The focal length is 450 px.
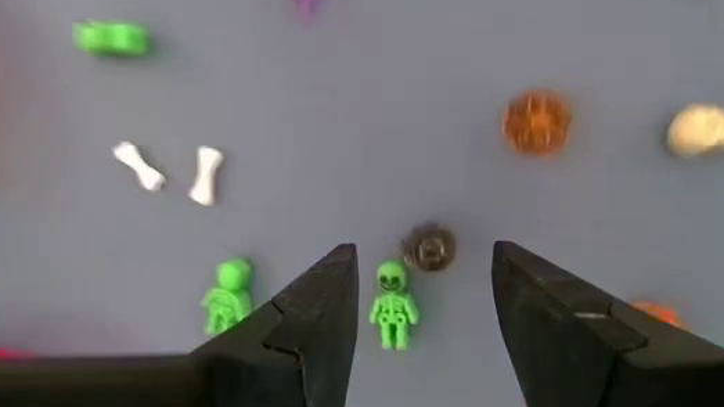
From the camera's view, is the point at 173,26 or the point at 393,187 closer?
the point at 393,187

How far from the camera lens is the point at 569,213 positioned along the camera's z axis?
0.166m

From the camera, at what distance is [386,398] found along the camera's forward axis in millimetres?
192

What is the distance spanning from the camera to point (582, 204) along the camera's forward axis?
0.540 ft

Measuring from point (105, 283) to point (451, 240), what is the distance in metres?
0.170

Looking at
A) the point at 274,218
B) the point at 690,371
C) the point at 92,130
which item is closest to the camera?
the point at 690,371

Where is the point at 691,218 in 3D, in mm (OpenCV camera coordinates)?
(118, 5, 155)

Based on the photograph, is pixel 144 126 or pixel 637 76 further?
pixel 144 126

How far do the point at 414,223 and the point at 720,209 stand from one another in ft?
0.359

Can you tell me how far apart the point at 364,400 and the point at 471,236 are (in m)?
0.085

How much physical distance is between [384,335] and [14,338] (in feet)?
0.669

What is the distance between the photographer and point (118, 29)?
195 mm

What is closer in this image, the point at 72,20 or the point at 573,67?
the point at 573,67

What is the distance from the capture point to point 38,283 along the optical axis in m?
0.237

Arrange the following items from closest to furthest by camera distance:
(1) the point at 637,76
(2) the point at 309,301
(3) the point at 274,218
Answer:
(2) the point at 309,301
(1) the point at 637,76
(3) the point at 274,218

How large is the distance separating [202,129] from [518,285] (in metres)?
0.162

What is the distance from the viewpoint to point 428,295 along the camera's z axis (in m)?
0.183

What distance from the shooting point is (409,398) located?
0.620ft

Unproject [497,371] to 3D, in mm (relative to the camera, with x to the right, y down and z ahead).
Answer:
(54, 67, 178)

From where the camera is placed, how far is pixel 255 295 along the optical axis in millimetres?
204

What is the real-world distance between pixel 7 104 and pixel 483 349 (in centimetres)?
25.8

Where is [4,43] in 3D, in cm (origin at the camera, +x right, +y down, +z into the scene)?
(-17.9, -8.0, 23.0)

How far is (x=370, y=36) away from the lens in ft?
0.591
